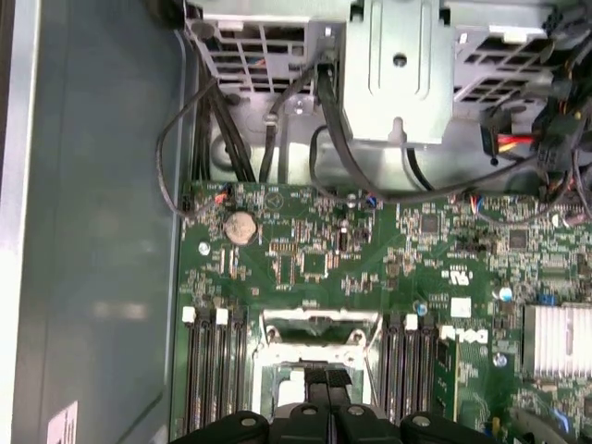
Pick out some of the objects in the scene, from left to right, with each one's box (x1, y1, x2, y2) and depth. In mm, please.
- black cable: [155, 79, 216, 218]; 225 mm
- green circuit board: [172, 183, 592, 442]; 239 mm
- silver coin cell battery: [224, 211, 257, 246]; 234 mm
- black memory module slot: [228, 311, 247, 413]; 227 mm
- black cable: [259, 68, 314, 183]; 212 mm
- black cable: [317, 71, 536, 204]; 166 mm
- silver metal bracket: [341, 0, 454, 143]; 160 mm
- black cable: [406, 148, 435, 191]; 244 mm
- black memory module slot: [417, 319, 437, 412]; 229 mm
- black cable: [475, 168, 574, 228]; 227 mm
- black cable: [486, 90, 529, 117]; 225 mm
- black cable: [497, 151, 524, 162]; 221 mm
- silver heat sink: [523, 306, 592, 378]; 224 mm
- black cable: [573, 149, 592, 220]; 227 mm

